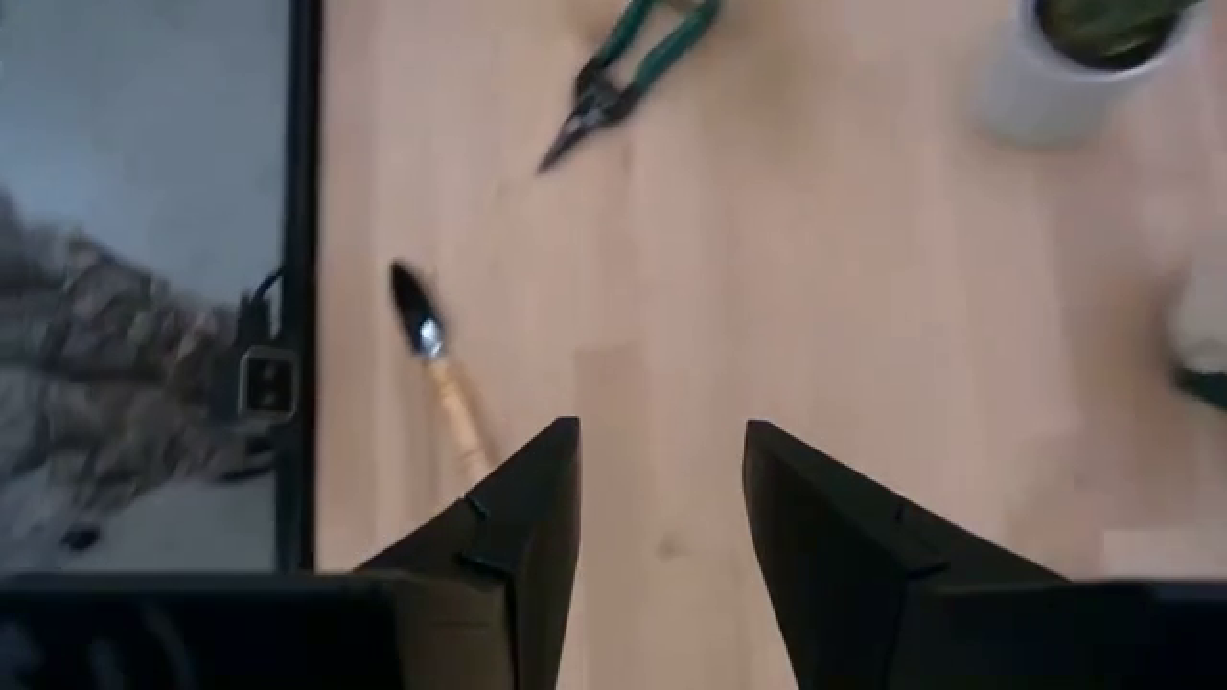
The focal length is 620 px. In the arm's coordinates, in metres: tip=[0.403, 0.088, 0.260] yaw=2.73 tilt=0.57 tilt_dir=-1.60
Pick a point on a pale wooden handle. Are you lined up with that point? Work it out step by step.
Pale wooden handle: pixel (474, 460)
Spot straight below the gripper: (733, 446)
Gap right in the picture ≈ -0.156 m
Gap up in the picture ≈ -0.009 m
Picture right, in the arm's axes = (cos(yaw), sin(yaw)) = (cos(2.73), sin(2.73)) = (-0.916, 0.400)
Picture up, in the arm's axes = (-sin(yaw), cos(yaw)) = (-0.400, -0.916)
Move = gap right * picture right + gap up * picture up = -0.156 * (-0.916, 0.400) + (-0.009) * (-0.400, -0.916) = (0.146, -0.054) m
New position = tip + move = (0.403, 0.088) + (0.146, -0.054) = (0.549, 0.034) m
Length of the move = sqrt(0.146^2 + (-0.054)^2) = 0.156 m
Lined up (within 0.02 m)? 0.156 >= 0.02, so no
